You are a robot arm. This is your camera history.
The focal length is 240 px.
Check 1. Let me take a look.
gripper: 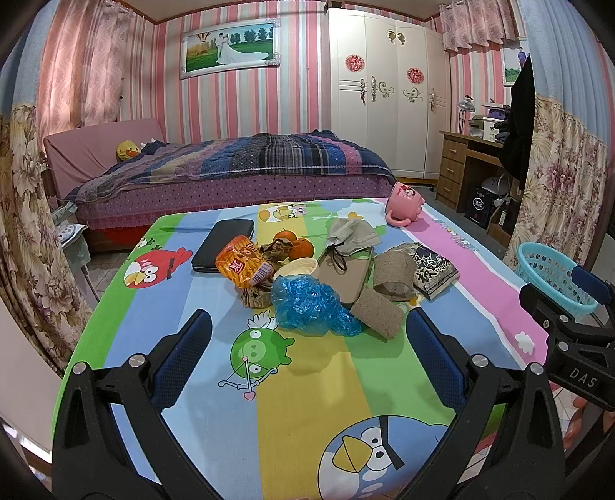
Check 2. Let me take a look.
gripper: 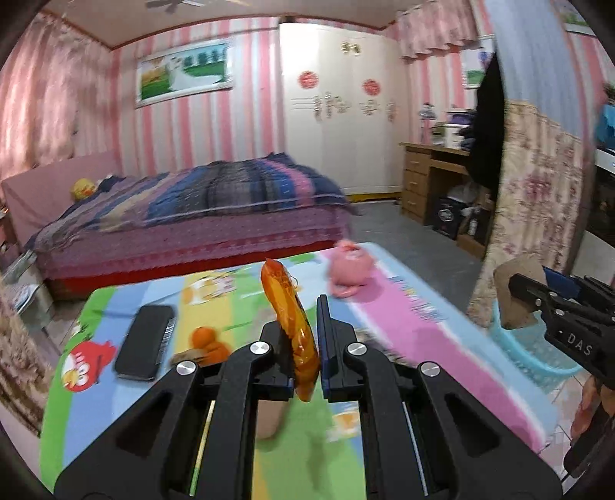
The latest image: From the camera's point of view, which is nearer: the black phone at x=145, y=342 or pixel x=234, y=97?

The black phone at x=145, y=342

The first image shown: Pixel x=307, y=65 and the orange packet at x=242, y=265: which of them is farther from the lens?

Pixel x=307, y=65

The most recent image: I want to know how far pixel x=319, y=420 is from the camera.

20.5cm

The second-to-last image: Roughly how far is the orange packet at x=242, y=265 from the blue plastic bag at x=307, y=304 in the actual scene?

8.9cm

